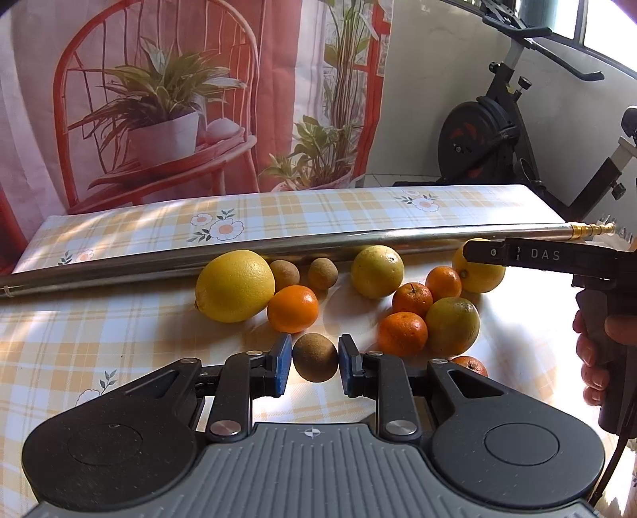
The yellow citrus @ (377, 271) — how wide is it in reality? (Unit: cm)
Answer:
4.8 cm
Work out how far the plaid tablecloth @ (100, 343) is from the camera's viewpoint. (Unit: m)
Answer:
0.204 m
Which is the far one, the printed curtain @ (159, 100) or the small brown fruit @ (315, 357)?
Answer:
the printed curtain
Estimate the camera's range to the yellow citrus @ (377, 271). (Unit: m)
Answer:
0.245 m
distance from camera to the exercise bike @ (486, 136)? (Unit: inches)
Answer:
37.2 in
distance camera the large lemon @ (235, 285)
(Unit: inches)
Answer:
8.2 in
